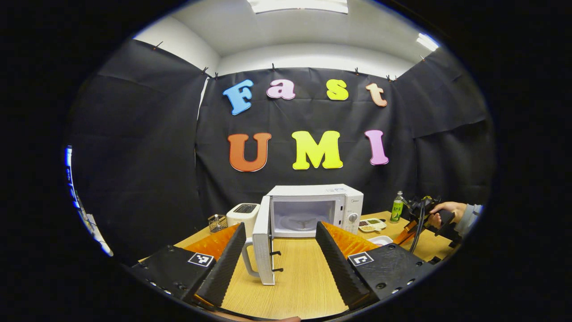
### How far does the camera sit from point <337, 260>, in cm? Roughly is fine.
7cm.

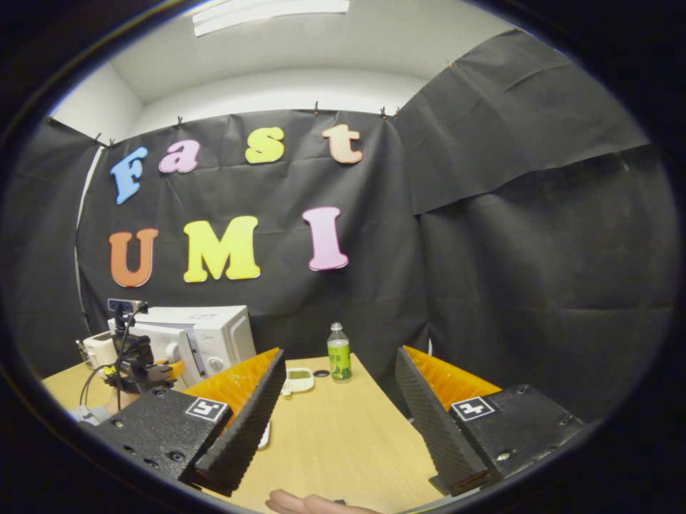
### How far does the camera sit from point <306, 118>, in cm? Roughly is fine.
102cm.

